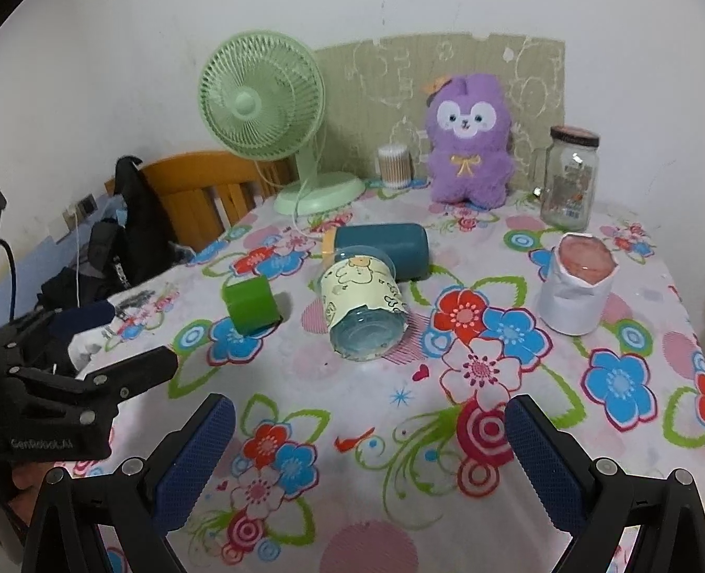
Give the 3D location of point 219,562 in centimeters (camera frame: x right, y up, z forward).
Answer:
(-9.2, -17.8, 13.9)

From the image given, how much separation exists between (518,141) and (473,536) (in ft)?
1.780

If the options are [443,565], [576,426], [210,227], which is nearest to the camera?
[443,565]

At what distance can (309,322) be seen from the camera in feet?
1.028

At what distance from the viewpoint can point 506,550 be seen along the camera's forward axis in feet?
0.400

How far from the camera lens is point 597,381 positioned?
194 mm

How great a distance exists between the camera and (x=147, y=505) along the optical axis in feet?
0.175

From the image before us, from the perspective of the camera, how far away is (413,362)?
0.252 metres

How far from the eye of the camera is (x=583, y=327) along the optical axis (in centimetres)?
22.4

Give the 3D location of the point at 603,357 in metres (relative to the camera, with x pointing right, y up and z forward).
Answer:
(0.214, -0.058, 0.209)

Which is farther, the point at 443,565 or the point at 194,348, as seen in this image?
the point at 194,348

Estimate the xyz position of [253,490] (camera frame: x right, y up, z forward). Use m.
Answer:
(-0.071, -0.139, 0.183)

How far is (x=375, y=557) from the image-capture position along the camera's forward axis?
0.453 ft

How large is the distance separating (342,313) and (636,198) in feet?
1.822

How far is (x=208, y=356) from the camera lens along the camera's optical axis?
29.9 centimetres

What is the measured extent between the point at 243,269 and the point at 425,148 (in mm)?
376

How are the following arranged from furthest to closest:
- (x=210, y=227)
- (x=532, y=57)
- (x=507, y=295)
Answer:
(x=210, y=227), (x=532, y=57), (x=507, y=295)

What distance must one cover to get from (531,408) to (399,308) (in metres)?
0.153

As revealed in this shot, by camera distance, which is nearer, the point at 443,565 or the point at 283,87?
the point at 443,565

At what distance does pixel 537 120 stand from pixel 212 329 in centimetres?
56.2

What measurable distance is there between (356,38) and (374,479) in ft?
2.055

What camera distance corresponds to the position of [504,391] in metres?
0.212
